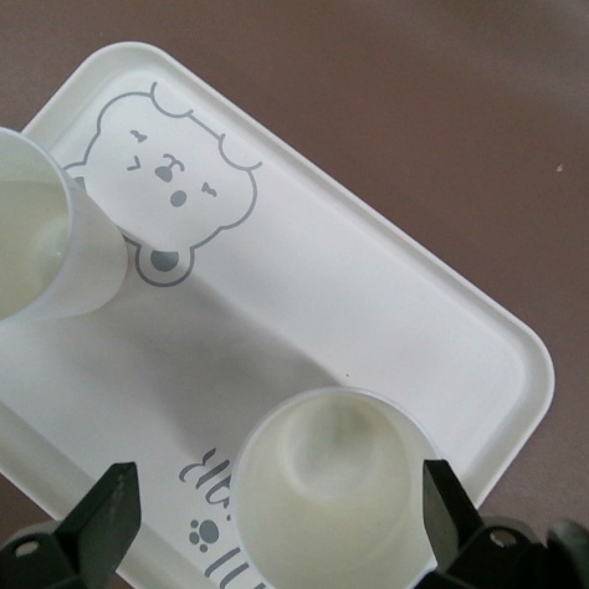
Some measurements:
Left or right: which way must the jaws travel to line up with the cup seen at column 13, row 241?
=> left
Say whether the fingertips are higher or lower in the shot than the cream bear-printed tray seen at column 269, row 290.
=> lower
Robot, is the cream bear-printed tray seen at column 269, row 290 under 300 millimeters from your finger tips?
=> yes
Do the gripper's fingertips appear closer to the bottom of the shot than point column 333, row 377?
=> yes
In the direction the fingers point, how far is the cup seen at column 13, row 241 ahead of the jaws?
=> 8.7 centimeters
